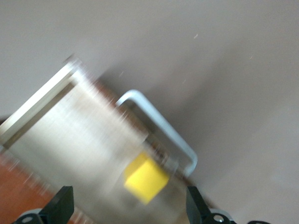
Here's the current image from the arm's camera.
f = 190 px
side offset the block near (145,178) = Right 1.6 cm
